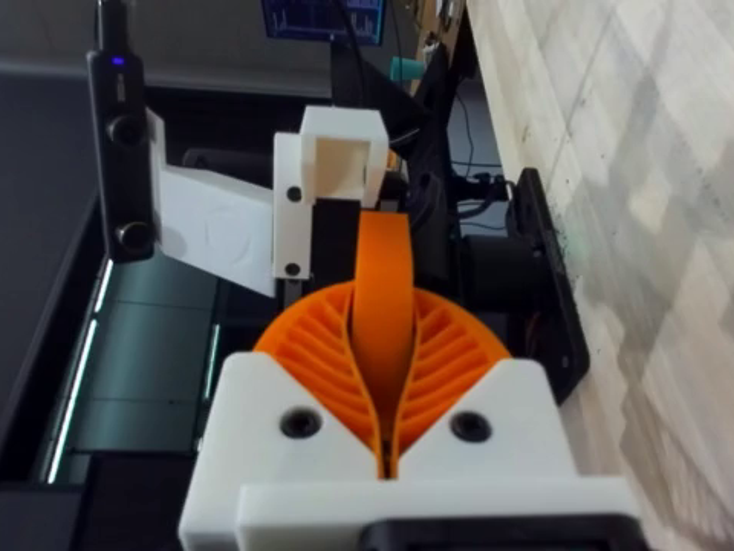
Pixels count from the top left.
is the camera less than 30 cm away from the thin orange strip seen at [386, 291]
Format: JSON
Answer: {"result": true}
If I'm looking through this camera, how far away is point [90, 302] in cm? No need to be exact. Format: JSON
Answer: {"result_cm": 301}
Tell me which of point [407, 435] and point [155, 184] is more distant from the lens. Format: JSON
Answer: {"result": "point [155, 184]"}
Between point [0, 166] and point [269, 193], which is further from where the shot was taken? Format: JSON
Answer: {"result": "point [0, 166]"}
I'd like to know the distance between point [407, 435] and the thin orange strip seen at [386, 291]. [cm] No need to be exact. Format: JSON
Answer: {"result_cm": 4}
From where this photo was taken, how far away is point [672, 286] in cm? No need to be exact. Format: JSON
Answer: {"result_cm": 29}
